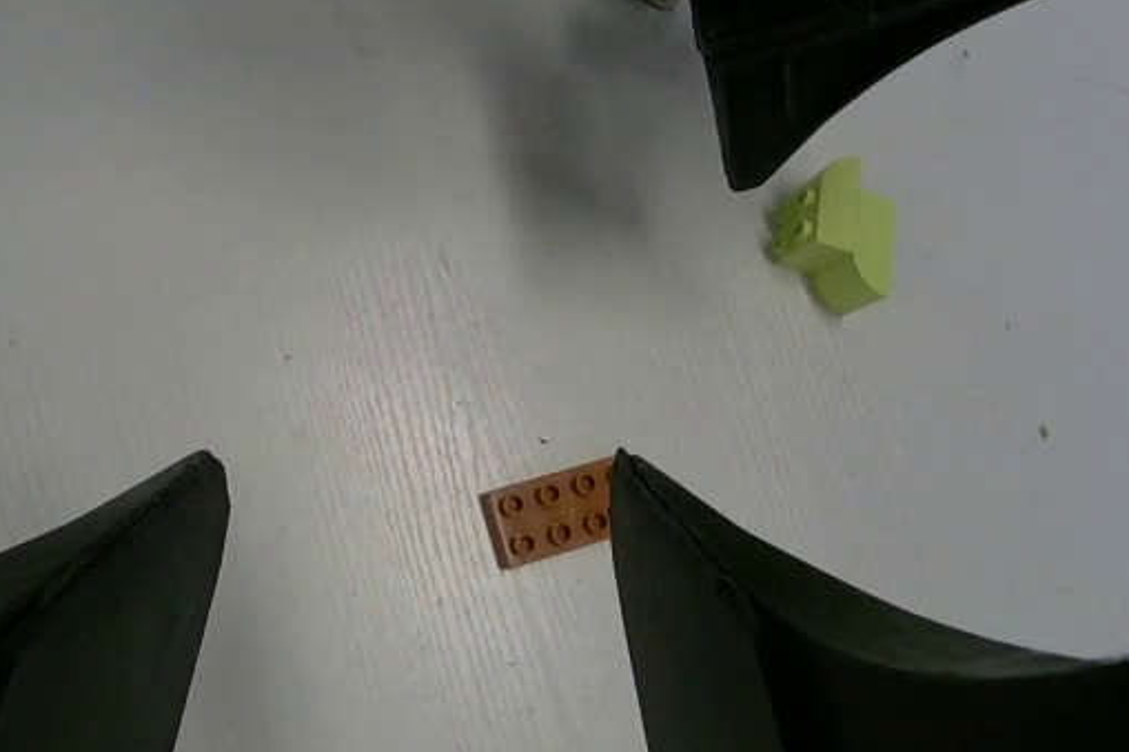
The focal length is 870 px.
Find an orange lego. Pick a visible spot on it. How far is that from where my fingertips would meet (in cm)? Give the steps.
Where the fingertips would meet: at (416, 476), depth ≈ 14.9 cm
Orange lego: at (548, 515), depth ≈ 34.9 cm
Forward = object depth - fingertip depth = 34.9 - 14.9 = 20.0 cm
Right of the fingertips ≈ 4.5 cm
Down from the fingertips ≈ 3.8 cm
Total distance = √(forward² + right² + down²) = √(20.0² + 4.5² + 3.8²) = 20.8 cm
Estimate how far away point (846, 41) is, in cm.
27.5
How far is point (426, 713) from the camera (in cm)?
32.9
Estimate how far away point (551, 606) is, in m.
0.349
